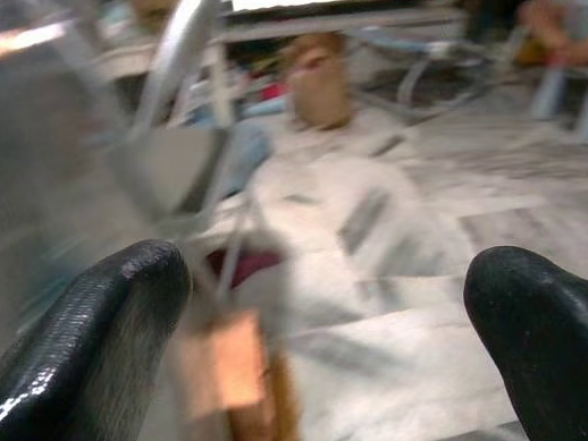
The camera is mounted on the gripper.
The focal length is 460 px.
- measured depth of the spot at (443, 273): 121.2 cm
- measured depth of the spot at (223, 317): 88.3 cm
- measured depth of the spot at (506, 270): 8.9 cm
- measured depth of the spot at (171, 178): 91.5 cm
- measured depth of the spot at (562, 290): 7.5 cm
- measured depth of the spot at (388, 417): 90.1 cm
